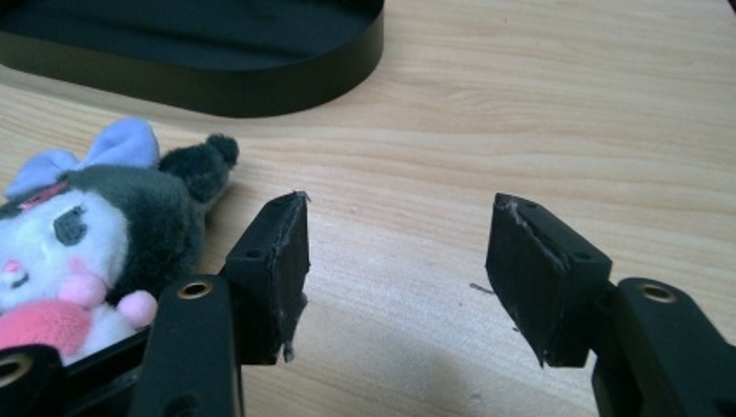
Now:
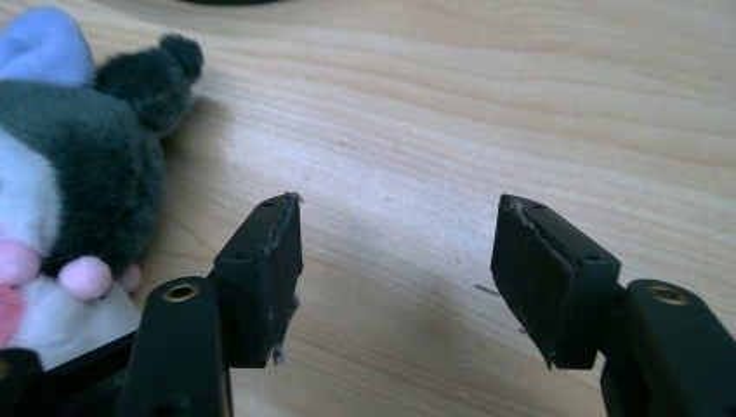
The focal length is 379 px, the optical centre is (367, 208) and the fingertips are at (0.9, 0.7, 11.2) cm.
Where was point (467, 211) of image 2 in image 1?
[463, 260]
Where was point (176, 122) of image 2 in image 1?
[215, 196]
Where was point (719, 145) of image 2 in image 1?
[686, 194]
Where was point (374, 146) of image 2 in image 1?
[378, 213]
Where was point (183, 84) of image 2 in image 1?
[223, 168]
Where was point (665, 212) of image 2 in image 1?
[649, 252]
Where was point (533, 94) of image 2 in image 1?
[513, 164]
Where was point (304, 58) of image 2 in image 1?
[318, 149]
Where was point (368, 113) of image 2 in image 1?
[373, 187]
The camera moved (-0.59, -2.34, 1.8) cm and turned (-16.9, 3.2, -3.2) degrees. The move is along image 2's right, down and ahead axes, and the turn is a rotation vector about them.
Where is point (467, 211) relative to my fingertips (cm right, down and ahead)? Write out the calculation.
Match in image 1: (463, 260)
Lens distortion: small
Corrected for the turn = (463, 260) rotated by (16.9, -3.2, 3.2) degrees = (441, 152)
Shift in y = 152 − 211 = -59 px
Pixels from centre = 152 − 208 = -56 px
Depth = (focal length × move down − pixels from centre × move ahead) / shift = (379 × (-2.34) − (-56) × 1.8) / (-59) = (-886.86 − (-100.8)) / (-59) = -786.06 / (-59) = 13.3 cm
Right of the camera = (x − centre x) × depth / focal length = (467 − 367) × 13.3 / 379 = 3.5 cm
Down from the camera = (y − centre y) × depth / focal length = (211 − 208) × 13.3 / 379 = 0.1 cm
Offset = (right, down, depth) − fingertips = (3.5, 0.1, 13.3) − (0.9, 0.7, 11.2) = (2.6, -0.6, 2.1) cm
Is that point where the fingertips would close? no
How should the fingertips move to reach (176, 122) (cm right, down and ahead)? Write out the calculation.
Match in image 1: (215, 196)
Lens distortion: small
Corrected for the turn = (215, 196) rotated by (16.9, -3.2, 3.2) degrees = (184, 68)
Shift in y = 68 − 122 = -54 px
Pixels from centre = 68 − 208 = -140 px
Depth = (focal length × move down − pixels from centre × move ahead) / shift = (379 × (-2.34) − (-140) × 1.8) / (-54) = (-886.86 − (-252)) / (-54) = -634.86 / (-54) = 11.8 cm
Right of the camera = (x − centre x) × depth / focal length = (176 − 367) × 11.8 / 379 = -5.9 cm
Down from the camera = (y − centre y) × depth / focal length = (122 − 208) × 11.8 / 379 = -2.7 cm
Offset = (right, down, depth) − fingertips = (-5.9, -2.7, 11.8) − (0.9, 0.7, 11.2) = (-6.8, -3.4, 0.6) cm
Is that point where the fingertips would close? no
